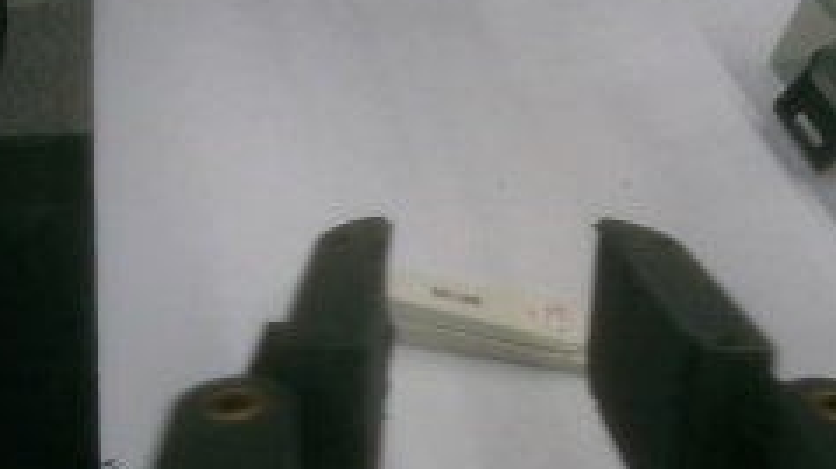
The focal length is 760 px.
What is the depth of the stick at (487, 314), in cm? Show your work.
Real span ≈ 1.6 cm
Endpoints: (481, 354), (492, 289)
Span in the image = √((492 - 481)² + (354 - 289)²) = 66 px
Depth = focal length × real span / span in the image = 760 × 1.6 / 66 = 18.4 cm
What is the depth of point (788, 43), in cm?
23.9
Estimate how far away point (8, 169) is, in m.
0.332
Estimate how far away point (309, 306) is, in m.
0.081
